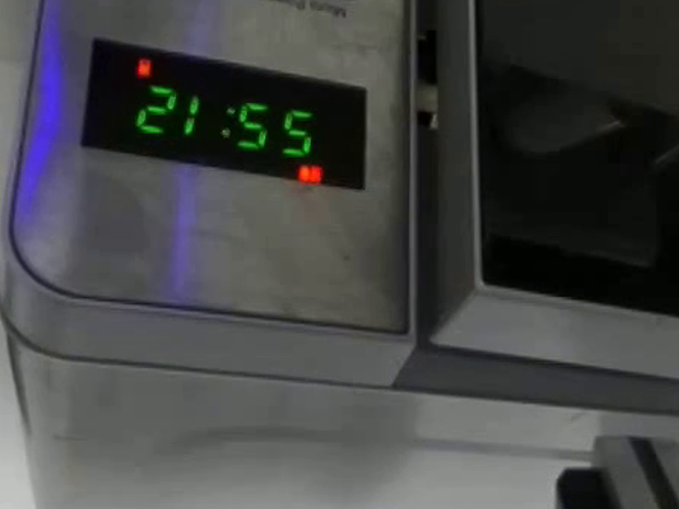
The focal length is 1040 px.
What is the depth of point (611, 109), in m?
0.211
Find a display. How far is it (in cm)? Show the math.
Location: (178, 106)
Edges: (88, 92), (364, 138)
Span in pixels = √((364 − 88)² + (138 − 92)²) = 280 px
True span ≈ 5.5 cm
Depth = focal length × true span ÷ span in pixels = 1040 × 5.5 ÷ 280 = 20.4 cm
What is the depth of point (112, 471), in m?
0.289
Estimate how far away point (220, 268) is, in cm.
19.6
